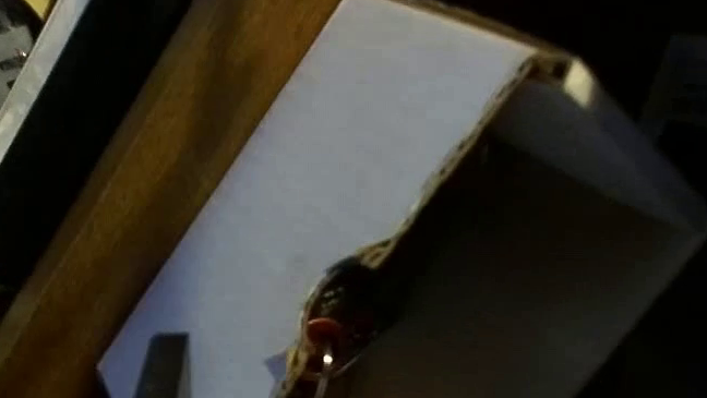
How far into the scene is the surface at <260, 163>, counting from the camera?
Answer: ~222 millimetres
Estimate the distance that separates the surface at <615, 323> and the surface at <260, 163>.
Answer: ~127 millimetres
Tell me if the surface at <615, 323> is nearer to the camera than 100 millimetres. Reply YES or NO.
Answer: NO
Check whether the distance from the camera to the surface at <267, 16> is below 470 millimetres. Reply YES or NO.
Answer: YES
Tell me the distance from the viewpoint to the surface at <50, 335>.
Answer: ~223 millimetres
